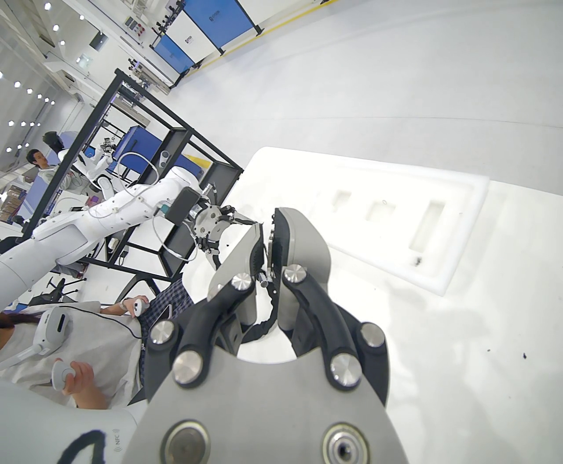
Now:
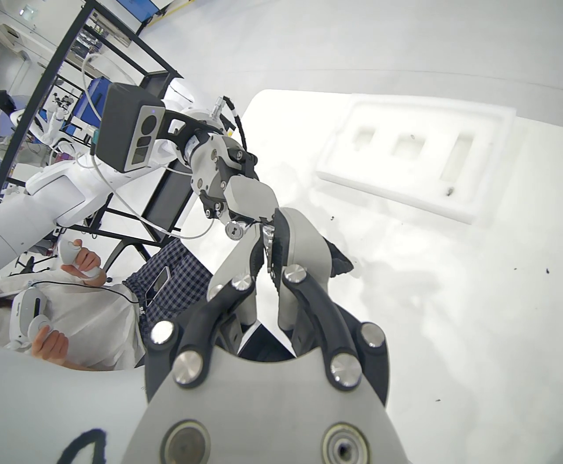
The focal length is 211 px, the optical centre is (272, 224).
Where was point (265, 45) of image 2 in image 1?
[281, 95]
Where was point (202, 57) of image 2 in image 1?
[228, 106]
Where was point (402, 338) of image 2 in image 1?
hidden
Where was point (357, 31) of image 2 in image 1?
[364, 82]
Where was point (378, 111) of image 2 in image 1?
[355, 175]
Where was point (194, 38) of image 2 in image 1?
[223, 89]
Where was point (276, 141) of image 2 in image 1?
[270, 195]
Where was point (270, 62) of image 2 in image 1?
[285, 110]
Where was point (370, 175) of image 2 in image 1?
[345, 238]
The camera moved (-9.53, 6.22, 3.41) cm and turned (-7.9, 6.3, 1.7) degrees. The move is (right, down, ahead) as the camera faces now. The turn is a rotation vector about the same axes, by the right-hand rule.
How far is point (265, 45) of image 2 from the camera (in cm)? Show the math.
In image 1: (281, 95)
Lens distortion: too large to triangulate
Depth ≈ 172.9 cm
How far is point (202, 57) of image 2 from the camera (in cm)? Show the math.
In image 1: (228, 106)
Lens distortion: too large to triangulate
Depth ≈ 229.2 cm
